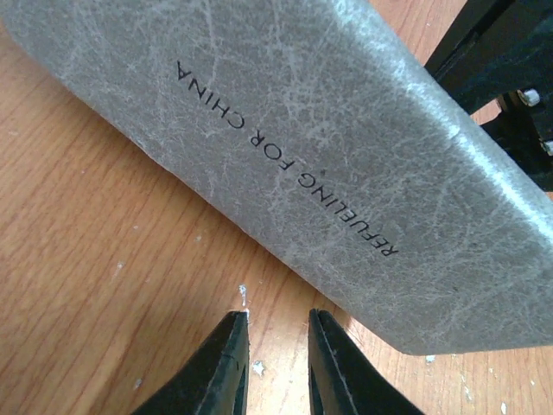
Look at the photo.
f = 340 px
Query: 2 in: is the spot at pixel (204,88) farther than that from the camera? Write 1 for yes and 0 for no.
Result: 1
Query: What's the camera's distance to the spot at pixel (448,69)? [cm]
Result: 10.9
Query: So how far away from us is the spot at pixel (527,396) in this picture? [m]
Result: 0.181
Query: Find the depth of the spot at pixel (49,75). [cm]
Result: 10.9
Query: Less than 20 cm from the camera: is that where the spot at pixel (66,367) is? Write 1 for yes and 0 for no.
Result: 1
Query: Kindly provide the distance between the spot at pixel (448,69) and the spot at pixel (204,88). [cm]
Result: 8.1
